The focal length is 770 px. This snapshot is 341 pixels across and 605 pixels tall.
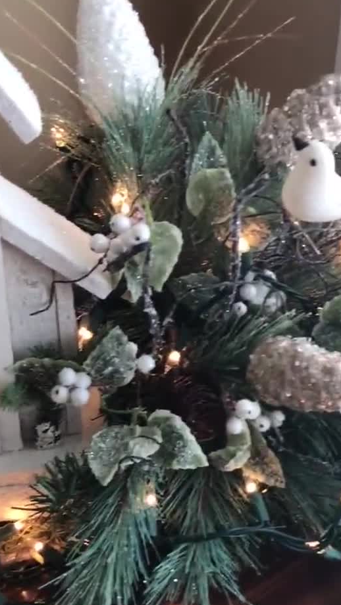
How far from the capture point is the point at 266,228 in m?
0.65

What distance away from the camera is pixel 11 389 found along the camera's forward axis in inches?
24.4

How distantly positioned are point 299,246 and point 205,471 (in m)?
0.21

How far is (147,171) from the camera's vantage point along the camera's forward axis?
0.64 metres

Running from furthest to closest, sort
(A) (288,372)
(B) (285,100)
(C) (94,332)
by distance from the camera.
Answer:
1. (B) (285,100)
2. (C) (94,332)
3. (A) (288,372)

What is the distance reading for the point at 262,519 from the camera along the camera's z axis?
2.02 feet

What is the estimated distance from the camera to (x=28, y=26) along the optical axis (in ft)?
3.87

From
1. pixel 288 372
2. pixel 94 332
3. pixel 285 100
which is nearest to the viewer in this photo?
pixel 288 372

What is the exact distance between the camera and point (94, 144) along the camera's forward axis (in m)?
0.73

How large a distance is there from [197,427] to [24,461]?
0.49 ft

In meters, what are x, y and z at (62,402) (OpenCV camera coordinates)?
(-0.08, 0.08, 0.59)

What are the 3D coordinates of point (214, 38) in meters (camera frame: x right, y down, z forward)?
(0.07, -0.43, 1.29)

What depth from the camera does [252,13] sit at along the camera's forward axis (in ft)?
4.05

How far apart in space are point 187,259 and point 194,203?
7 centimetres

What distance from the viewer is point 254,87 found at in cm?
129

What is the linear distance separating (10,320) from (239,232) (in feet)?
0.66

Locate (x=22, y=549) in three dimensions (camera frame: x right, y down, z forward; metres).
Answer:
(-0.13, 0.21, 0.66)

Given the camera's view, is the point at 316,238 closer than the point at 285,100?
Yes

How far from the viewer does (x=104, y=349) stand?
0.59 metres

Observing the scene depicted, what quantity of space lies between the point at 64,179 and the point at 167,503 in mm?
358

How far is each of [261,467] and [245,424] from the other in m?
0.04

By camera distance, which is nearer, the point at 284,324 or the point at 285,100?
the point at 284,324

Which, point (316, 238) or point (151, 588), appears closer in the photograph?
point (151, 588)
